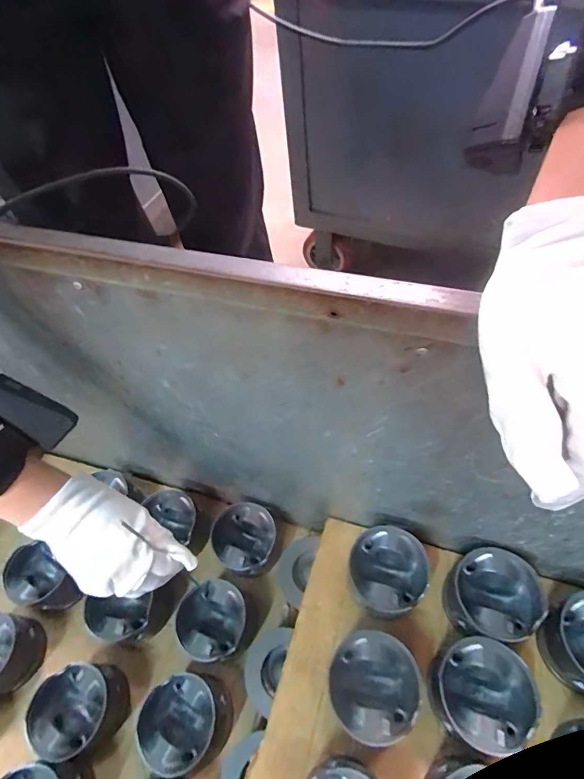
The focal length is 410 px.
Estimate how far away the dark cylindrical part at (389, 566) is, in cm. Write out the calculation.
Opposite edges: (389, 525), (389, 618)
Real span: about 10.8 cm
Span in pixels = 618 - 525 = 93 px
Distance from the camera = focal length * real span / span in pixels = 410 * 10.8 / 93 = 47.6 cm
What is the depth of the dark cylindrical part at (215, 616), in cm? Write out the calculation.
Opposite edges: (210, 579), (210, 663)
Real span: about 11.0 cm
Span in pixels = 663 - 579 = 84 px
Distance from the camera = focal length * real span / span in pixels = 410 * 11.0 / 84 = 53.7 cm
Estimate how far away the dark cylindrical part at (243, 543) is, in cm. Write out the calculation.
Opposite edges: (243, 502), (243, 575)
Real span: about 10.6 cm
Span in pixels = 575 - 502 = 73 px
Distance from the camera = focal length * real span / span in pixels = 410 * 10.6 / 73 = 59.5 cm
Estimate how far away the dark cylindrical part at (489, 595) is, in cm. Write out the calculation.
Opposite edges: (443, 596), (547, 597)
Real span: about 11.5 cm
Span in pixels = sqrt((547 - 443)^2 + (597 - 596)^2) = 104 px
Distance from the camera = focal length * real span / span in pixels = 410 * 11.5 / 104 = 45.3 cm
